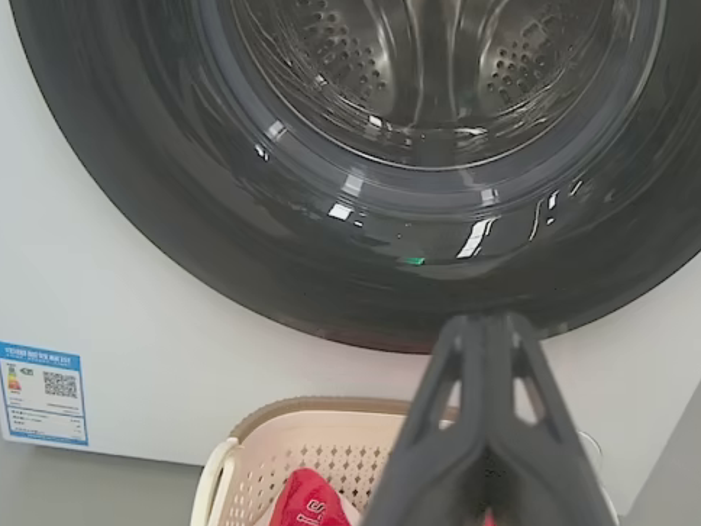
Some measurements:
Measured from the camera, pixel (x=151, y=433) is 644 millimeters away.
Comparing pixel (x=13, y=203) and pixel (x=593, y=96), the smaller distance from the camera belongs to pixel (x=593, y=96).
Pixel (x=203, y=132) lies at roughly 472 millimeters from the camera.
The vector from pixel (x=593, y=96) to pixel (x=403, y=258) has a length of 171 millimeters.
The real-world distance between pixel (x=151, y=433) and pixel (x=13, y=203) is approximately 225 millimeters.
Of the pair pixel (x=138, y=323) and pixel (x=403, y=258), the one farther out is pixel (x=138, y=323).
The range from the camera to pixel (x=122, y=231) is 536 millimeters.
